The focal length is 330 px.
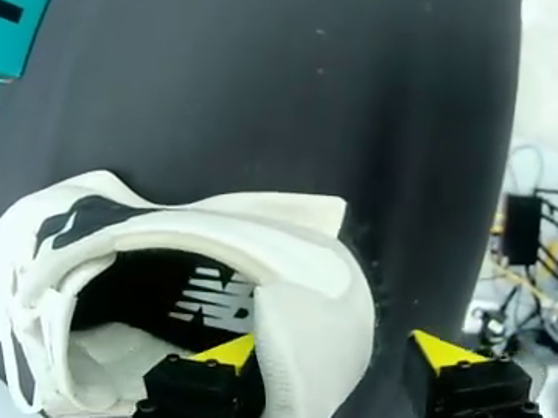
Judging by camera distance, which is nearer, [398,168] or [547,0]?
[398,168]

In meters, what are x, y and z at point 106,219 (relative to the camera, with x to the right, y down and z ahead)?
(-0.079, 0.005, 0.135)

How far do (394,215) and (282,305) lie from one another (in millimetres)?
109

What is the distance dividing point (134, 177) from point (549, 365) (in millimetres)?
941

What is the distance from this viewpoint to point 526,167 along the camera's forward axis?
0.694 m

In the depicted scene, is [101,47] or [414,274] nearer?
[414,274]

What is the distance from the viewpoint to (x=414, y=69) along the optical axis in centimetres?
15.8

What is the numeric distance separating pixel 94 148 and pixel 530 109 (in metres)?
1.086

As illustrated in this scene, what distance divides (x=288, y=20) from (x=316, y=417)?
0.191 metres

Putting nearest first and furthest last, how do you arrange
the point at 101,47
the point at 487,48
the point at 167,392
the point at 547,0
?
the point at 167,392
the point at 487,48
the point at 101,47
the point at 547,0

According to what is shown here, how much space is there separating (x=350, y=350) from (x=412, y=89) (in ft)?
0.455

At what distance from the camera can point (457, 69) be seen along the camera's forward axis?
0.153 metres

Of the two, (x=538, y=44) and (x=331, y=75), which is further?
(x=538, y=44)

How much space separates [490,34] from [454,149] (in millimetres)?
79

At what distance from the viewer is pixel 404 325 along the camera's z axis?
0.174 meters

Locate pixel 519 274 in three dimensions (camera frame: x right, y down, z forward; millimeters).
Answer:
(646, 182, 705)

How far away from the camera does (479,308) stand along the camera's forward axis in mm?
736

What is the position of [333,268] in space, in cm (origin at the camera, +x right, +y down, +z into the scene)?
(1.7, 1.9, 10.1)

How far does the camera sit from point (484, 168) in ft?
0.511

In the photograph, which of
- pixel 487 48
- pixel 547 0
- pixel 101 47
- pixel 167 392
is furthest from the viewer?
pixel 547 0

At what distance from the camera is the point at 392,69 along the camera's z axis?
161 mm

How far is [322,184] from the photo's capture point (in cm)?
17.5

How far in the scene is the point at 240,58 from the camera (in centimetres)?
17.8
